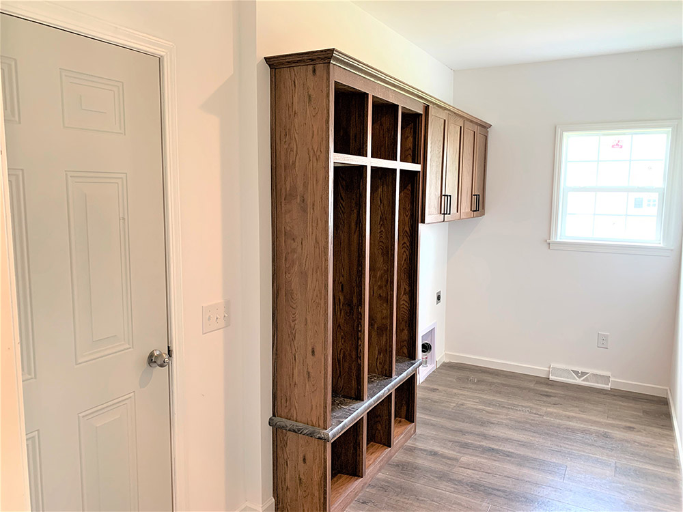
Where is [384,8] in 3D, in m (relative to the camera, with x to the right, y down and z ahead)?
(0.25, -1.48, 2.99)

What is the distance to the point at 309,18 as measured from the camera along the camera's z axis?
2516 mm

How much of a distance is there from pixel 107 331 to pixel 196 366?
0.46 metres

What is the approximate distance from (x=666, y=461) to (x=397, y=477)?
1652 millimetres

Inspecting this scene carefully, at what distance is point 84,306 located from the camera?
1668 millimetres

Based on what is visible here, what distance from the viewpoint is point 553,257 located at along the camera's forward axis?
4.32 m

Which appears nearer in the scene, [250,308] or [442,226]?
[250,308]

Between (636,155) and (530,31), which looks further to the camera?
(636,155)

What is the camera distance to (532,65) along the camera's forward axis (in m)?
4.24

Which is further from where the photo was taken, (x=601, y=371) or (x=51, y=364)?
(x=601, y=371)

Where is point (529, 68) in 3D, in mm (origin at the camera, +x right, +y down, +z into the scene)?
(1599, -1594, 4258)

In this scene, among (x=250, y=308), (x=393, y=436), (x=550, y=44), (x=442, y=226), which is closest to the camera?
(x=250, y=308)

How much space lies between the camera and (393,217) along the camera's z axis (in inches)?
115

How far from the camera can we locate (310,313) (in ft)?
7.50

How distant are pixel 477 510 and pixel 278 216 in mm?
1796

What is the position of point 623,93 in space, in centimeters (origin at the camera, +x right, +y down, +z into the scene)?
(222, -129, 395)

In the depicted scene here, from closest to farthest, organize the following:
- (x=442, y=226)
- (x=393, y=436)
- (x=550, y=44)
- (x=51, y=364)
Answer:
(x=51, y=364)
(x=393, y=436)
(x=550, y=44)
(x=442, y=226)

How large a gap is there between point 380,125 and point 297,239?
0.98 m

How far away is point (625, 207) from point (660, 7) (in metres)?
1.64

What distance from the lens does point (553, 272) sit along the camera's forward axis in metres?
4.34

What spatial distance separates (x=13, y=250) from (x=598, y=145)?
420cm

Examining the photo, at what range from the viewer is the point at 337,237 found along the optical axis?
269 centimetres

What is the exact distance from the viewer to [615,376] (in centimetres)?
418
